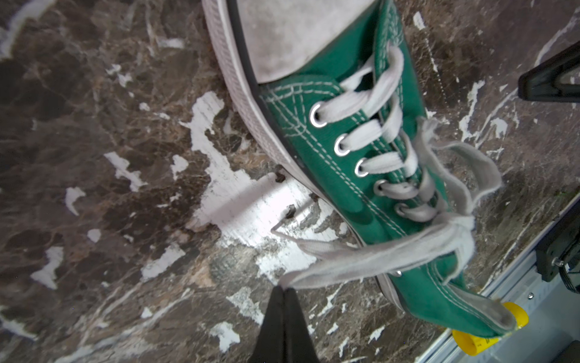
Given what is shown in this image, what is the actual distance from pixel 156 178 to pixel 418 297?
0.167 meters

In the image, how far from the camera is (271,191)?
4.95 inches

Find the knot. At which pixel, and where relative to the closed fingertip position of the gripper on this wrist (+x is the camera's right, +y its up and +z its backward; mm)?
[459, 220], offset (85, 33, -2)

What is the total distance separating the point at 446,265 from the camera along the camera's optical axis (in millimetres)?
115

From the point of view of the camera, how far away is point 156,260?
0.370 feet

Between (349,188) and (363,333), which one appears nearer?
(349,188)

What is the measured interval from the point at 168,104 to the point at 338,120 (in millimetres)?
80

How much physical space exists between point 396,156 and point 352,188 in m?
0.024

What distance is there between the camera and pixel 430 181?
10.2 cm

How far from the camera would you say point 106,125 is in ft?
0.302

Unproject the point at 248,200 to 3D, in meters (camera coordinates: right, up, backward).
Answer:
(-0.020, -0.011, -0.122)

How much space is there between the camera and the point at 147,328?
120 millimetres

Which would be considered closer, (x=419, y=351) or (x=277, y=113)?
(x=277, y=113)

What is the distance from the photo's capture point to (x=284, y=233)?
0.446 ft

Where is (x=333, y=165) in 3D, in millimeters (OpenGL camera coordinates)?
(23, 7, -92)

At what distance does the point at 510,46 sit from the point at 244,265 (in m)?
0.263

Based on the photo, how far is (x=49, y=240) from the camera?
0.095 meters

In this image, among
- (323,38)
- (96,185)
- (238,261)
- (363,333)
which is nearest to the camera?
(323,38)
